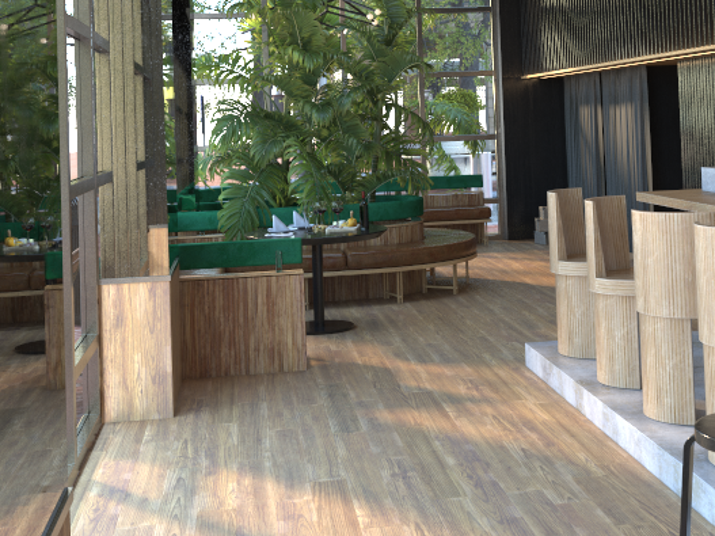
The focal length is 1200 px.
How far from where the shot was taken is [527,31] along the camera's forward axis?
14.7 metres

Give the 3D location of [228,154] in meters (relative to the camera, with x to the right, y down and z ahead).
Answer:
(-1.25, -1.11, 11.77)

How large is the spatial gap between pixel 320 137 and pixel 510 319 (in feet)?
9.67

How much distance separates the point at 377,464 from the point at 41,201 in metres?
3.47

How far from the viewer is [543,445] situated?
5948 millimetres

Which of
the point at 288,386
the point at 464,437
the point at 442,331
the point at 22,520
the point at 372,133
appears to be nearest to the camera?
the point at 22,520

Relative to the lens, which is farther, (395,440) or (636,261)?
(395,440)

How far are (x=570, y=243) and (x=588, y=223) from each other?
105cm

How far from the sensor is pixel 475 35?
15059 millimetres

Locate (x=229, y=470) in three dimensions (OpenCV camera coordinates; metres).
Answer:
(-0.58, 0.91, 5.85)

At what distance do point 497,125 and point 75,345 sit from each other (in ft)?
31.7

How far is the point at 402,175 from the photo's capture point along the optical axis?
11311mm

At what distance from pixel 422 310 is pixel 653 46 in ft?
9.85

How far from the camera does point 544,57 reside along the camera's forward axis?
45.4 ft

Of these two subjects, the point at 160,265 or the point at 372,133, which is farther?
the point at 372,133

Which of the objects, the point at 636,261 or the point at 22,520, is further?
the point at 636,261

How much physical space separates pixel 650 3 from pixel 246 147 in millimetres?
3889

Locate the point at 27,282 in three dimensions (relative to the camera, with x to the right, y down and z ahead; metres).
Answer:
(-0.64, 0.02, 2.42)

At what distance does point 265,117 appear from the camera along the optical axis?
11317 millimetres

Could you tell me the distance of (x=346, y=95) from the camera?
10804mm

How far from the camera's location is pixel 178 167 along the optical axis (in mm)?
10708

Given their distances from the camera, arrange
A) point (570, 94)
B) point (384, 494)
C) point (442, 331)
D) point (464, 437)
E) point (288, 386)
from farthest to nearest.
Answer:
point (570, 94), point (442, 331), point (288, 386), point (464, 437), point (384, 494)

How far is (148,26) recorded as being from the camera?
6651 mm
